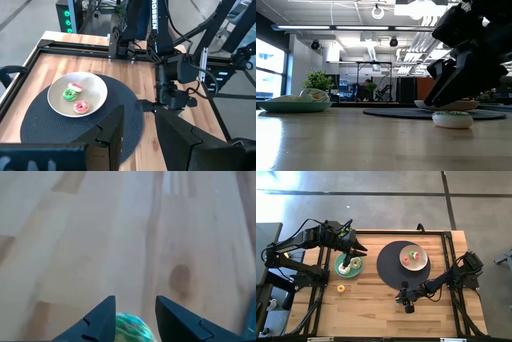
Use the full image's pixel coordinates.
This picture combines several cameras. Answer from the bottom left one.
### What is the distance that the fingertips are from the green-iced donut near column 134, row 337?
2.2 cm

